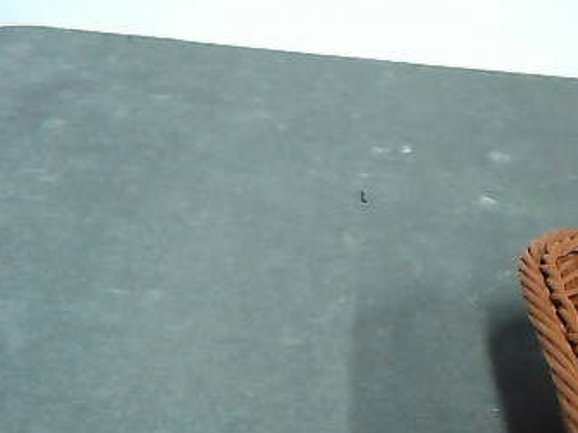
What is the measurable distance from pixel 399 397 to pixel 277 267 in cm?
11.3

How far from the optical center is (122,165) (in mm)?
504

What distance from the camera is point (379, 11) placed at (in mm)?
716

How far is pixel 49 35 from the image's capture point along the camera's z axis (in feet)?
2.466

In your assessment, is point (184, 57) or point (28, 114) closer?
point (28, 114)

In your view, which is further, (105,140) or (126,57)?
(126,57)

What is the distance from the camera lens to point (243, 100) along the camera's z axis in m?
0.628

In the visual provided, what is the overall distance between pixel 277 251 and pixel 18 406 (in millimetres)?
163

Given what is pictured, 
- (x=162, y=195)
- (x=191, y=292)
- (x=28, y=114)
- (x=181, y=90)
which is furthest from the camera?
(x=181, y=90)

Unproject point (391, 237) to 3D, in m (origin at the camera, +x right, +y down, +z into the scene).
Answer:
(0.058, 0.012, 0.442)

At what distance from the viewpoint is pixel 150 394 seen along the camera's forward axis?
0.316 metres

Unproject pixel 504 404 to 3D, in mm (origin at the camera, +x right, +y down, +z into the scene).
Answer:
(91, 79, 321)

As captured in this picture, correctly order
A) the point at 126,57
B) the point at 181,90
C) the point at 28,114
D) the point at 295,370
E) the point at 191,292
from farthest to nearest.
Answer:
the point at 126,57, the point at 181,90, the point at 28,114, the point at 191,292, the point at 295,370

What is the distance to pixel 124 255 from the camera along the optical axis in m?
0.410

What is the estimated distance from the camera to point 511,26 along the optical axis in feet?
2.334

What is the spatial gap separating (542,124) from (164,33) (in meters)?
0.352

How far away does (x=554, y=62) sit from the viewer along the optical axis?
0.724 m

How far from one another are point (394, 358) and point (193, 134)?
267mm

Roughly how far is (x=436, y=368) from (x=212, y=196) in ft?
0.629

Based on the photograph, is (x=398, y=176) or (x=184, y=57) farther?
(x=184, y=57)

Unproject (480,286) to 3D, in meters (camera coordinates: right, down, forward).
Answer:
(0.101, 0.036, 0.403)

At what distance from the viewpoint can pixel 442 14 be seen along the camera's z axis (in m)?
0.712

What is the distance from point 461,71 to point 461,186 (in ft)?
0.837
